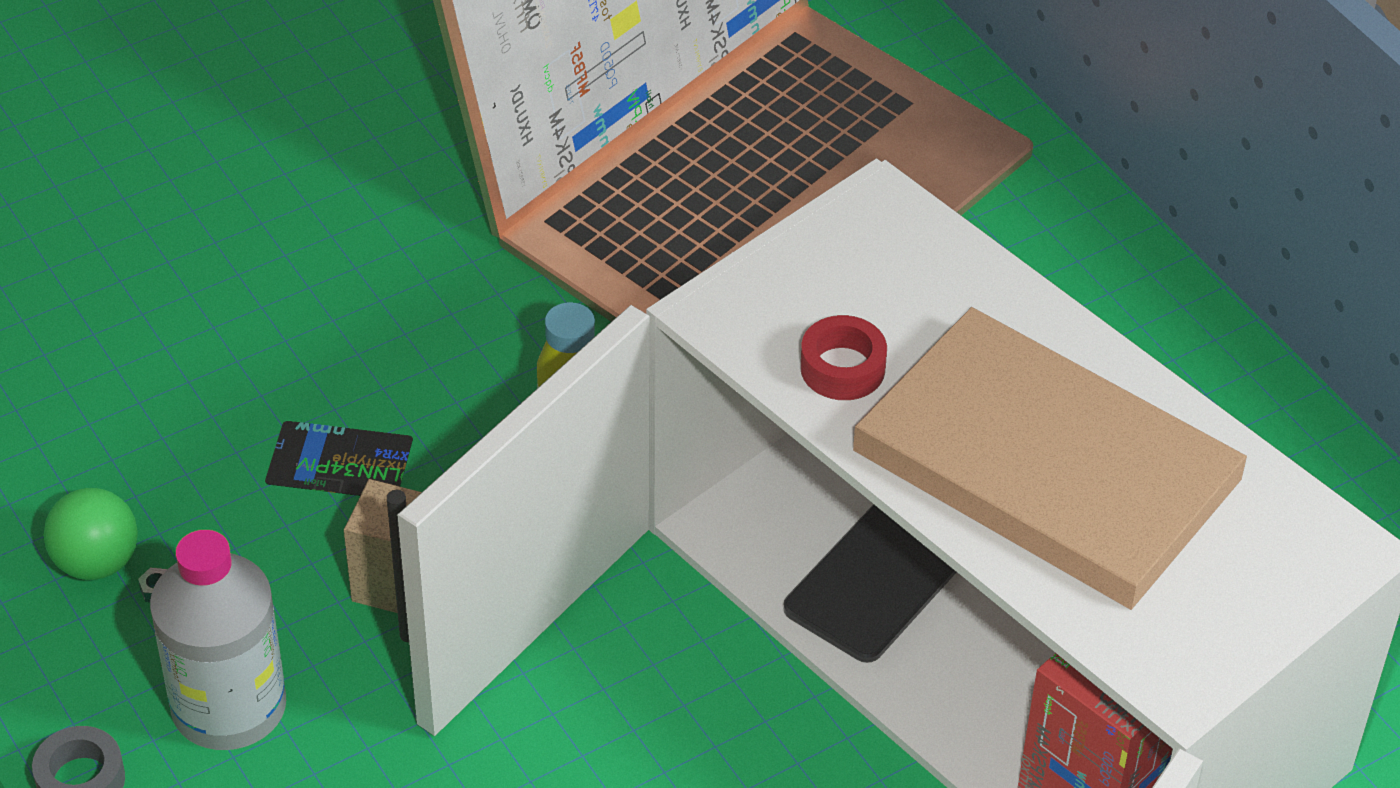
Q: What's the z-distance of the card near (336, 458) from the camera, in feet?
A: Its depth is about 6.5 feet.
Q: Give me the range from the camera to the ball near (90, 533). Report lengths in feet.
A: Looks like 6.1 feet.
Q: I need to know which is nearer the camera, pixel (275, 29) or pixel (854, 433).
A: Pixel (854, 433) is closest.
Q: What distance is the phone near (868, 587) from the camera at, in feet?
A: The depth is 6.2 feet.
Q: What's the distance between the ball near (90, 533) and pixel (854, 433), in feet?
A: Just about 1.6 feet.
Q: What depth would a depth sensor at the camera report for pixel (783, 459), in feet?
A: Estimated at 6.5 feet.
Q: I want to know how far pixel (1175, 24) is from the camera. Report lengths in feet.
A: Pixel (1175, 24) sits about 6.6 feet away.
